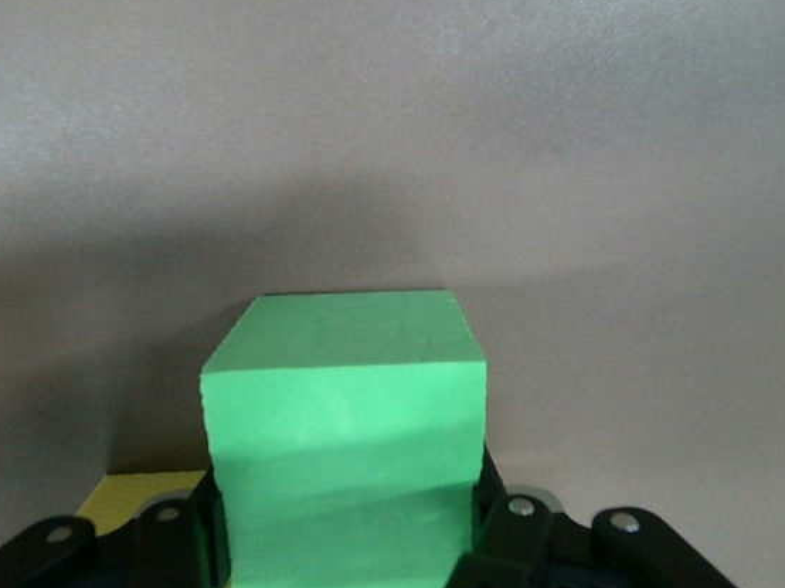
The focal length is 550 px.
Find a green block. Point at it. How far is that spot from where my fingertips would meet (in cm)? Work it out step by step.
Where the fingertips would meet: pixel (357, 454), depth ≈ 16.4 cm
Green block: pixel (343, 400), depth ≈ 11.5 cm
Forward = object depth - fingertip depth = 11.5 - 16.4 = -4.9 cm
Right of the fingertips ≈ 0.0 cm
Down from the fingertips ≈ -2.9 cm
Total distance = √(forward² + right² + down²) = √((-4.9)² + 0.0² + (-2.9)²) = 5.7 cm
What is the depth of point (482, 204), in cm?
16.6
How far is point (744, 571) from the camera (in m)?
0.20
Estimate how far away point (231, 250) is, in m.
0.17
